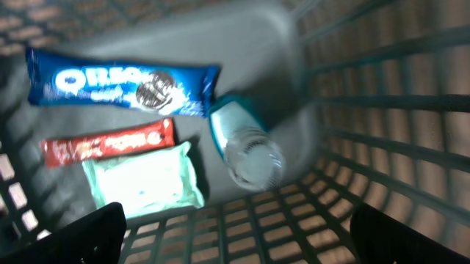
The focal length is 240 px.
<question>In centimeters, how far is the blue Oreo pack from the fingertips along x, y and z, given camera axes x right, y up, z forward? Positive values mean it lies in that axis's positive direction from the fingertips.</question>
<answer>(-7.7, 8.0, 17.0)</answer>
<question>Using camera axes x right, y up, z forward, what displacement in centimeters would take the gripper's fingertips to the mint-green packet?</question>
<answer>(-10.5, -2.3, 18.1)</answer>
